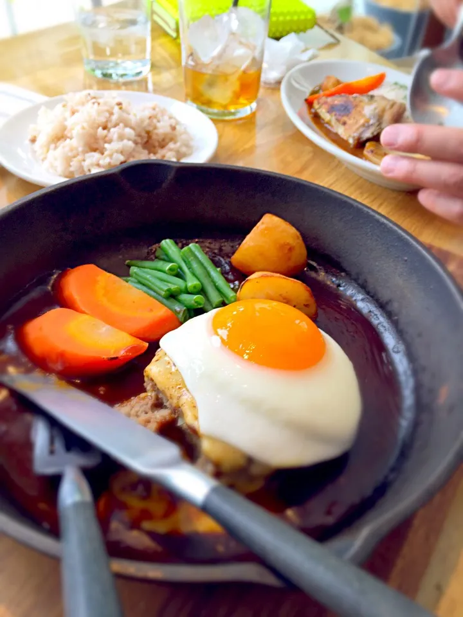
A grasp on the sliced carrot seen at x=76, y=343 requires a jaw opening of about 3 cm.
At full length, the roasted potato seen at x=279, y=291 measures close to 4 cm.
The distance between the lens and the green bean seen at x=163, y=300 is 41 cm.
